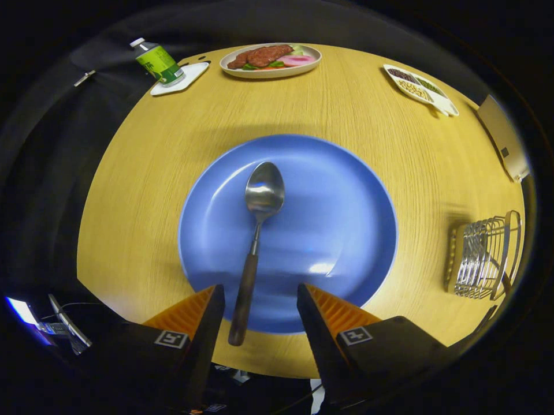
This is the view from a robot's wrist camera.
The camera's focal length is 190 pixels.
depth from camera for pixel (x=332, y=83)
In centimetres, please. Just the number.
24.1
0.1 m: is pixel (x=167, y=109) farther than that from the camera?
yes
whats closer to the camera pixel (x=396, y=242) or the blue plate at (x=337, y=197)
pixel (x=396, y=242)
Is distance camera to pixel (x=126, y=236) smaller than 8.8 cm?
no
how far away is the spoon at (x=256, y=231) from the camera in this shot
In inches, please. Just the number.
6.8
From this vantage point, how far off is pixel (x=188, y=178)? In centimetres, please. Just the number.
21.7
